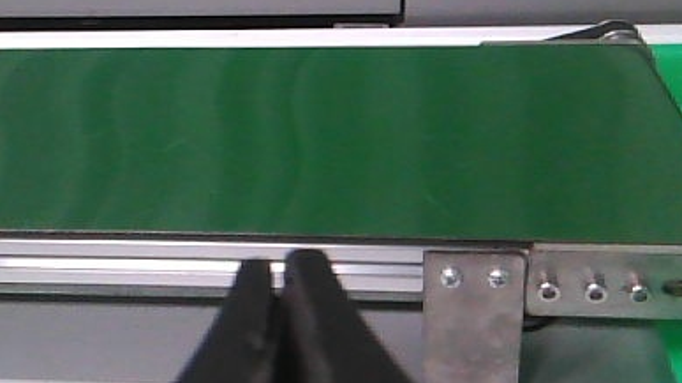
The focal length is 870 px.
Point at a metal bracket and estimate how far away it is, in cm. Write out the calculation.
Position in the image: (474, 285)
Opposite edges: (425, 326), (522, 326)
Apparent size = 522 - 425 = 97 px
Actual size ≈ 3.3 cm
Depth = focal length × actual size / apparent size = 870 × 3.3 / 97 = 29.6 cm
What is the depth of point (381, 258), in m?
0.30
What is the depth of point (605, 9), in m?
0.60
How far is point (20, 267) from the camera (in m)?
0.31
